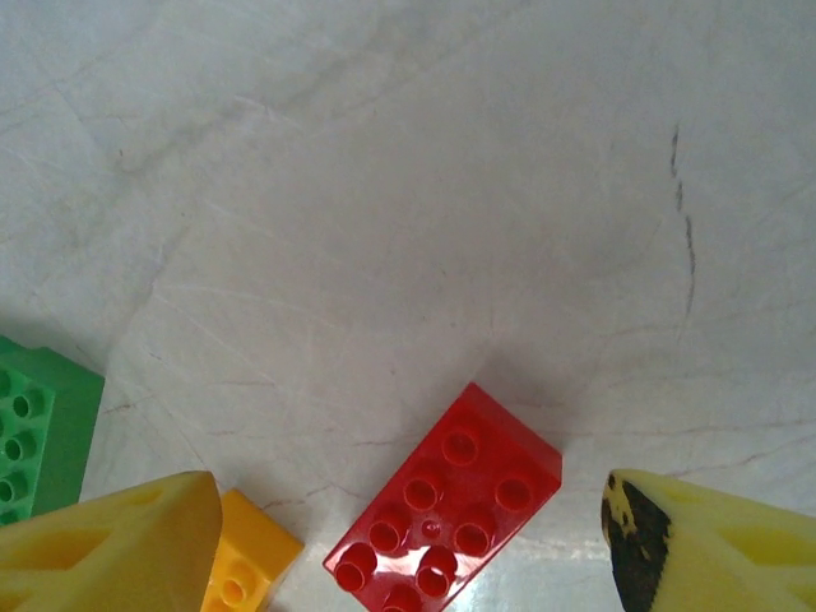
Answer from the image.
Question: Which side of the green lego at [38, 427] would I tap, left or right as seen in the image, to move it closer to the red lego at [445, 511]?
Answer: Left.

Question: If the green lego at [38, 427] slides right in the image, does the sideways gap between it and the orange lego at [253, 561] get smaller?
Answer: Yes.

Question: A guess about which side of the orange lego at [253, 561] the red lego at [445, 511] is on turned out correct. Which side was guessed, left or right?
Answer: Right.

